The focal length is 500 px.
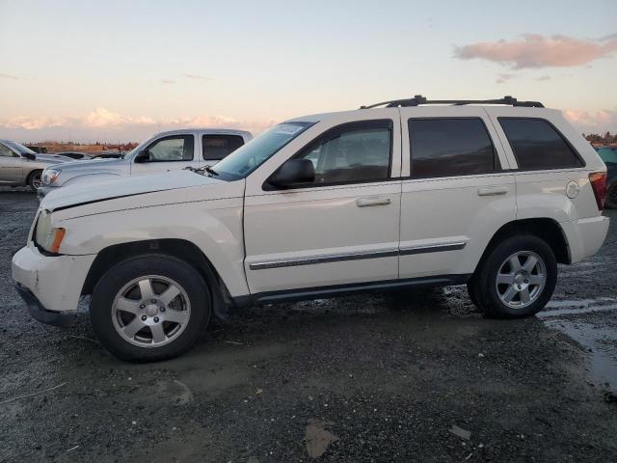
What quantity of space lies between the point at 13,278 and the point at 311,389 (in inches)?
96.5

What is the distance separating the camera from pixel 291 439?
2.78 meters

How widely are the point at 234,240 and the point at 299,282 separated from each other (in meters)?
0.62

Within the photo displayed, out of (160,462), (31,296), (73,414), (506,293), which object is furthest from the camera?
(506,293)

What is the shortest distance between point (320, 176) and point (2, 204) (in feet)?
40.9

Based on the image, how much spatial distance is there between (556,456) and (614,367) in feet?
4.88

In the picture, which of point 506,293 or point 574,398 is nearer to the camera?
point 574,398

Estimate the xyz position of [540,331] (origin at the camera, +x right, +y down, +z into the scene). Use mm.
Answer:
(2038, 877, 4402)

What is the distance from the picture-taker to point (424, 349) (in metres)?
4.00

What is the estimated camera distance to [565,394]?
3.28 m

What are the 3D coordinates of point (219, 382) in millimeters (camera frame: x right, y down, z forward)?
(-616, 1043, 3463)

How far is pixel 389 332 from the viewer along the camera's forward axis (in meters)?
4.36

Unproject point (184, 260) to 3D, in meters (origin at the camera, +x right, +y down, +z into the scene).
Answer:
(-0.94, 0.22, 3.80)

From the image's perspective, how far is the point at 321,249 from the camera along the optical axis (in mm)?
3980

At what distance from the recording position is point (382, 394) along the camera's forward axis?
327 cm

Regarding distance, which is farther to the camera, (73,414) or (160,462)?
(73,414)

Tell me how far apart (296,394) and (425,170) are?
85.0 inches

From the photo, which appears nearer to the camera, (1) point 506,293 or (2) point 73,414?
(2) point 73,414

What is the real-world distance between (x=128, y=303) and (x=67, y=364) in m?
0.68

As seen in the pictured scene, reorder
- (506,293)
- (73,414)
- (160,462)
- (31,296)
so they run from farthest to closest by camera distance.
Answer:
1. (506,293)
2. (31,296)
3. (73,414)
4. (160,462)

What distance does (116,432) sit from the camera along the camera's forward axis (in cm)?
287

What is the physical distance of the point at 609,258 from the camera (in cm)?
713

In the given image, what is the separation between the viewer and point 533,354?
12.8 ft
